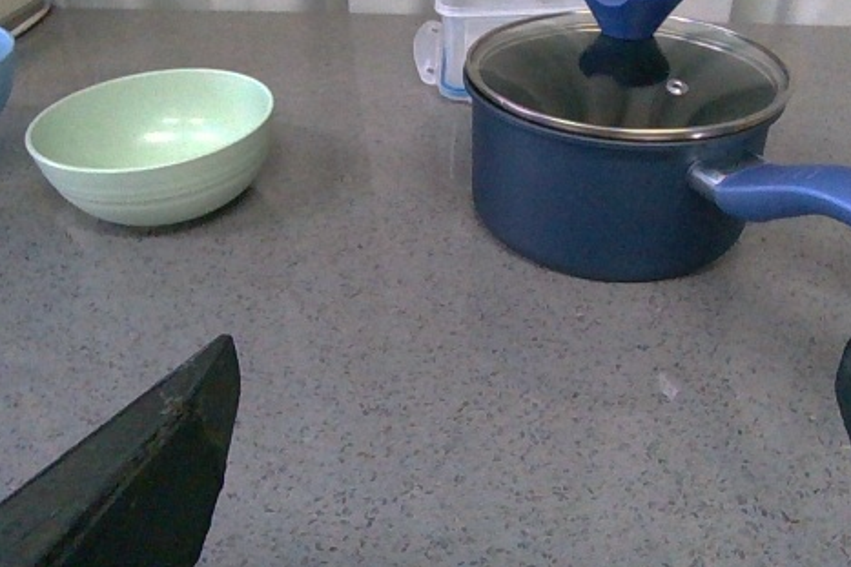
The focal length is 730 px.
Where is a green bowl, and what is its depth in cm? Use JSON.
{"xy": [150, 148], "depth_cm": 47.3}
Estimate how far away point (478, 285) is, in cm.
37.3
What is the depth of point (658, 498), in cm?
26.5
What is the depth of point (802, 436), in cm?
28.9
